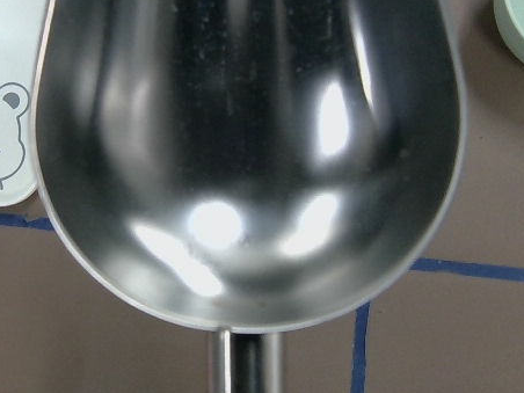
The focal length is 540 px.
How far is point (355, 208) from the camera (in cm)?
15.5
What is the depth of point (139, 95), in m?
0.16
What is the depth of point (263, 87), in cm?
16.3
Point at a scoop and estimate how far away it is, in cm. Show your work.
Pixel: (248, 110)
Opposite edges: (38, 173), (457, 173)
Apparent size = 457 - 38 = 419 px
Physical size: about 11.8 cm
Depth = focal length * physical size / apparent size = 540 * 11.8 / 419 = 15.2 cm
